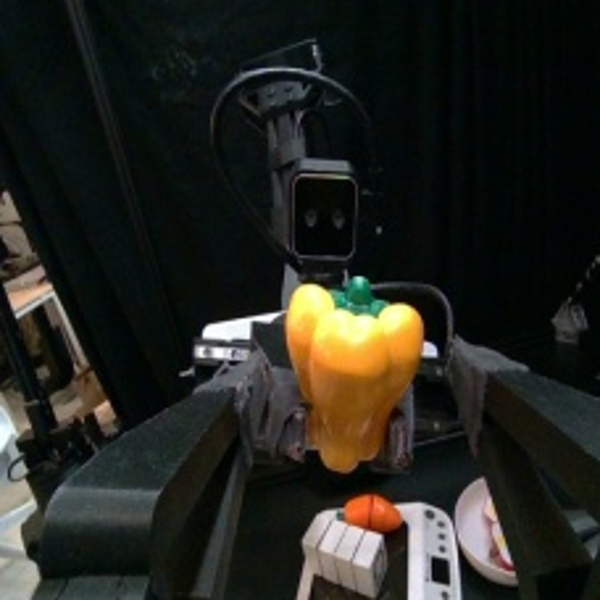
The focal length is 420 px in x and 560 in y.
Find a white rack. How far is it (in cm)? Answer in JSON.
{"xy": [375, 585], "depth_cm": 45.4}
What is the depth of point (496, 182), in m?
0.731
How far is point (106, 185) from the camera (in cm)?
74.5
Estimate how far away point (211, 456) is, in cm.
9.8
